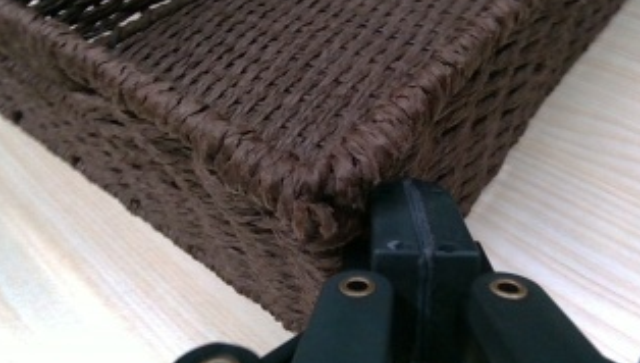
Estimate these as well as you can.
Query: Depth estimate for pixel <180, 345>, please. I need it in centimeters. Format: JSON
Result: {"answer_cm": 19}
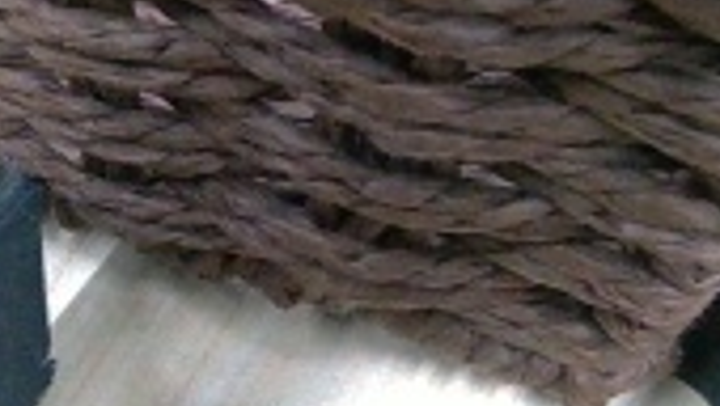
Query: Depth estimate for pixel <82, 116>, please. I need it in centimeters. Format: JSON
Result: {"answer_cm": 8}
